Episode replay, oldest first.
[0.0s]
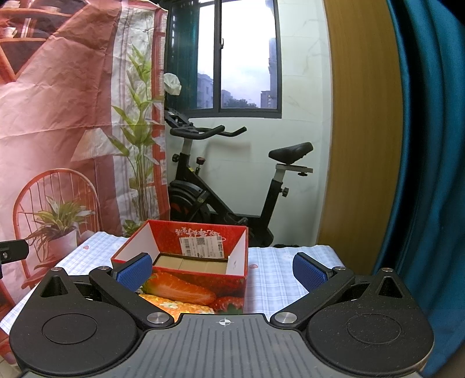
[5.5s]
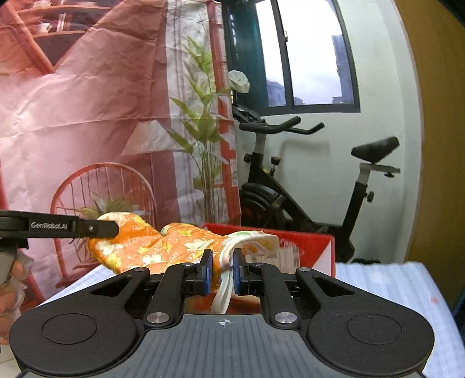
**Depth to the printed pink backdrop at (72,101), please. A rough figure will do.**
~20 in

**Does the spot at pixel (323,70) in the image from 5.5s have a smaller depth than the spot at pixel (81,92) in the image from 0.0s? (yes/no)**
no

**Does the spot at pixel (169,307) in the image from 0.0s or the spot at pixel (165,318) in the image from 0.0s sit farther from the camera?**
the spot at pixel (169,307) in the image from 0.0s

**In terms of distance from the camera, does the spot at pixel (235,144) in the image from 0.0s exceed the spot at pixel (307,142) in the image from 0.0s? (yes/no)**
yes

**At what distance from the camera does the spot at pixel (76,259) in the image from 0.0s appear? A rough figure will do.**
~24 in

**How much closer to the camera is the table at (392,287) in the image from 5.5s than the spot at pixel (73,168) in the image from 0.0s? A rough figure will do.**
12 in

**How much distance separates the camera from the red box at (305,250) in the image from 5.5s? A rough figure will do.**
~17 in

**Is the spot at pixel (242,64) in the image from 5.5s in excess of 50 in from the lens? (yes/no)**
yes

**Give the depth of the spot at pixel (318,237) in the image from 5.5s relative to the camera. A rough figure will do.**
~17 in

